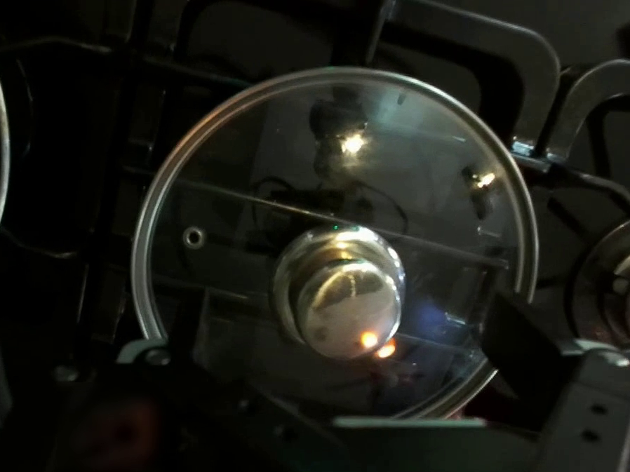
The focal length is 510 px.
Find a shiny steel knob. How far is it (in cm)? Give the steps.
Position in the image: (338, 282)
Opposite edges: (272, 290), (403, 294)
Size in the image = √((403 − 272)² + (294 − 290)²) = 131 px
Real size ≈ 5.5 cm
Distance from the camera = focal length × real size ÷ size in the image = 510 × 5.5 ÷ 131 = 21.4 cm
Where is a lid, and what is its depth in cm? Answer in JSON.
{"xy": [338, 226], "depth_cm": 23.6}
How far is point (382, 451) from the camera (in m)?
0.089
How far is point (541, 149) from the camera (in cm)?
26.7
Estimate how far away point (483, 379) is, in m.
0.260
